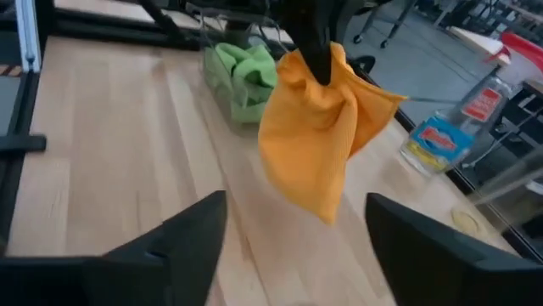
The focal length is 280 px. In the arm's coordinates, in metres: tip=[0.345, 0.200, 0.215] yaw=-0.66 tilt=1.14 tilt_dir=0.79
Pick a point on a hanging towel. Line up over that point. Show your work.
Hanging towel: pixel (318, 140)
Going straight down, the gripper lands: below the picture
Offset right in the picture ~ 0.059 m
Offset up in the picture ~ 0.137 m
Picture right, in the arm's axes = (cos(yaw), sin(yaw)) = (cos(-0.66), sin(-0.66)) = (0.790, -0.613)
Picture up, in the arm's axes = (-sin(yaw), cos(yaw)) = (0.613, 0.790)
Move = offset right * picture right + offset up * picture up = 0.059 * (0.790, -0.613) + 0.137 * (0.613, 0.790) = (0.131, 0.072) m
New position = tip + move = (0.345, 0.200) + (0.131, 0.072) = (0.476, 0.272) m
Distance to move = sqrt(0.131**2 + 0.072**2) = 0.149 m
Already lined up (within 0.02 m)? 0.149 >= 0.02, so no
